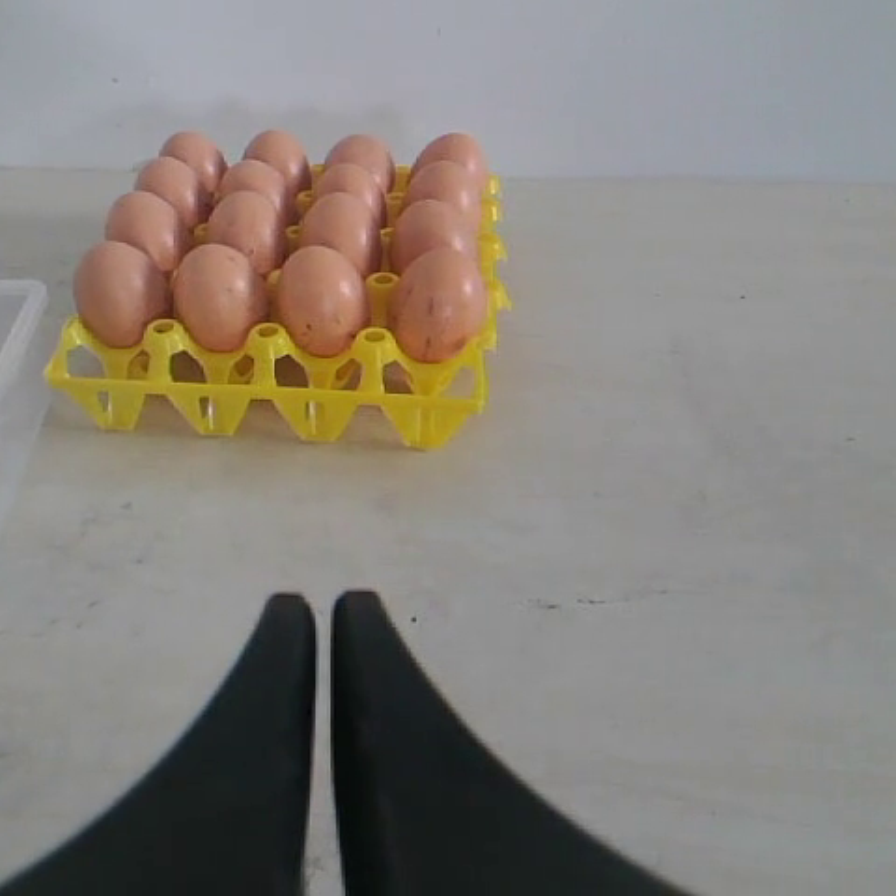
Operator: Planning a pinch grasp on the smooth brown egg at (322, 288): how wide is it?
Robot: 1.7 inches
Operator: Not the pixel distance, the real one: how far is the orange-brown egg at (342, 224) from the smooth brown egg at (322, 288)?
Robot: 1.8 inches
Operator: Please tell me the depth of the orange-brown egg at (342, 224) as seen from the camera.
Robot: 17.5 inches
